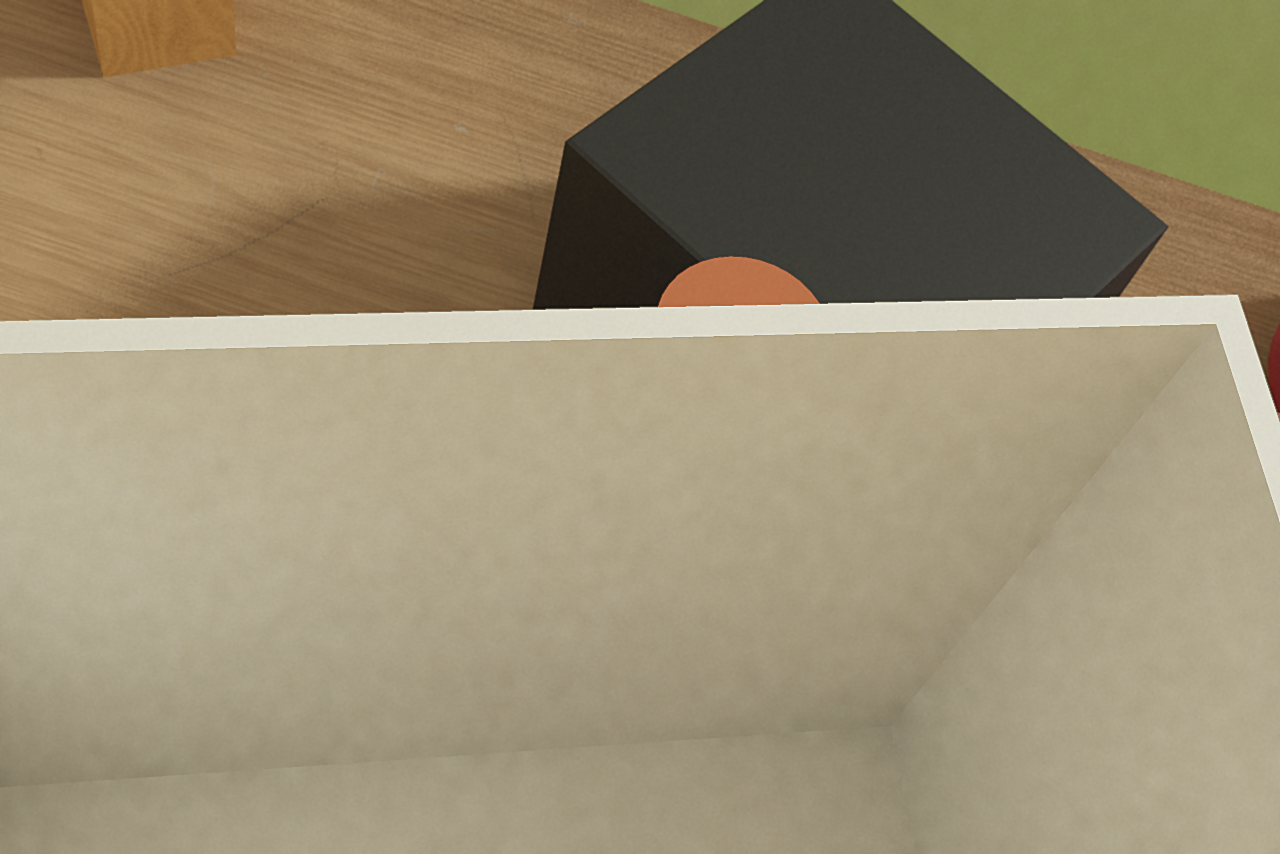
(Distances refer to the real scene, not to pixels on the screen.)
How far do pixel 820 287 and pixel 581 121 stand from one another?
0.451ft

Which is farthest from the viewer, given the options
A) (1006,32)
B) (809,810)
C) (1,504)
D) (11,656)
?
(1006,32)

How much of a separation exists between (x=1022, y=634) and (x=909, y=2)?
21.41 inches

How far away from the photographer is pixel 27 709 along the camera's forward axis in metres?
0.328

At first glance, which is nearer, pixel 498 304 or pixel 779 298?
pixel 779 298

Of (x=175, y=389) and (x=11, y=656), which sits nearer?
(x=175, y=389)

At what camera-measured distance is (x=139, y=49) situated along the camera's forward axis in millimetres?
450

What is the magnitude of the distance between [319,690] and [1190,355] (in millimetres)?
169

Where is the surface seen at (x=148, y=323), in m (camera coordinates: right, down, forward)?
(-0.062, -0.013, 0.229)

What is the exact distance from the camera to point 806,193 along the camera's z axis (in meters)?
0.366

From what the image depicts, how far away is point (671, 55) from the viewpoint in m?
0.487

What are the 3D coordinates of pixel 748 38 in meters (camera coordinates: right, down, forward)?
(0.023, -0.082, 0.384)

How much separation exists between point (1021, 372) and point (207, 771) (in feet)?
0.644

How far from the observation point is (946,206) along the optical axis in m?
0.370

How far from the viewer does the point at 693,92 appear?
374 millimetres

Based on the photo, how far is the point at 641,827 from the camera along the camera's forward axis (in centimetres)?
38.0

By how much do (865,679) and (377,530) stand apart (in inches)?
5.11

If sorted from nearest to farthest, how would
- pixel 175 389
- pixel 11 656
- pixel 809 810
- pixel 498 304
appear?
pixel 175 389 → pixel 11 656 → pixel 809 810 → pixel 498 304

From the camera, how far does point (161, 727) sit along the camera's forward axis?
34.4cm

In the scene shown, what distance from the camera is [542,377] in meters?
0.245

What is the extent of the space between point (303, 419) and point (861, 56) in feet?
0.606

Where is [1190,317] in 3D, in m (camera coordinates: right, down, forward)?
(0.078, -0.015, 0.255)
